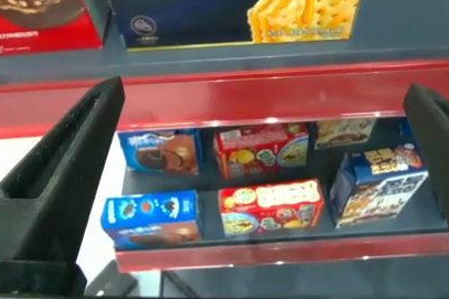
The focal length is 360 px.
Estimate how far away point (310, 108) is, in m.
0.238
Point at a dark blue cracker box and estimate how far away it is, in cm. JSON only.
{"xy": [150, 220], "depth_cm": 46.5}
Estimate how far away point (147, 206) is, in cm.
47.4
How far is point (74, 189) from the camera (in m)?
0.090
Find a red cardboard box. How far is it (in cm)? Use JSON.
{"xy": [277, 206], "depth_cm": 47.2}
